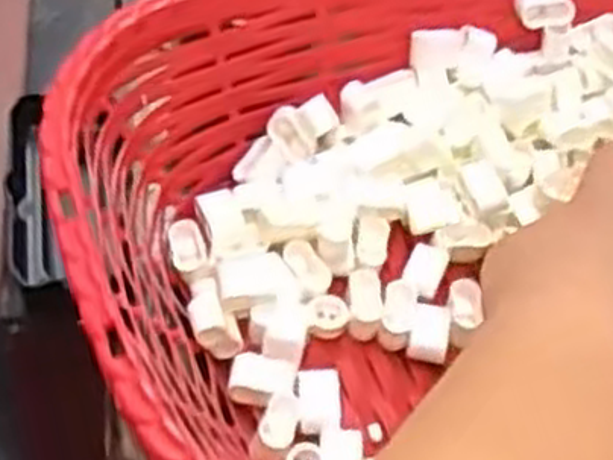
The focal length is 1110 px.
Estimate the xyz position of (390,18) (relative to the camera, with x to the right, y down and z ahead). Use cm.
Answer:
(3.9, -9.8, 51.2)

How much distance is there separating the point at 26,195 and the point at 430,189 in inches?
7.10

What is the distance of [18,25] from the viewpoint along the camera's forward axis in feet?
1.907

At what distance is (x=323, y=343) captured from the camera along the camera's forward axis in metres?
0.462

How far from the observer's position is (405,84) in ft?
1.712

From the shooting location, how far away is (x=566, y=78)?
1.739 feet

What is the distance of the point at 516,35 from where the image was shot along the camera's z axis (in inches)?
21.01

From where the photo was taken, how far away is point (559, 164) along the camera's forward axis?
1.688 ft

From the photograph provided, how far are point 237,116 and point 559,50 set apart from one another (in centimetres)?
16.2

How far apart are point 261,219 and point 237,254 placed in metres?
0.019

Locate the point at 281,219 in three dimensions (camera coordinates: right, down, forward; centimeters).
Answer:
(-1.1, -0.5, 47.1)

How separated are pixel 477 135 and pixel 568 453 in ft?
0.868

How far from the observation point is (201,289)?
448mm

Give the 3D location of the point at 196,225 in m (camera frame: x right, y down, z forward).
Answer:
(-0.047, -0.002, 0.476)

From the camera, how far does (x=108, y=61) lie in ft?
1.445

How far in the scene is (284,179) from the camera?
0.489 metres

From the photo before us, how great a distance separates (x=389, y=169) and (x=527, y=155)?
0.072 metres

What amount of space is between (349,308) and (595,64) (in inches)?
7.05
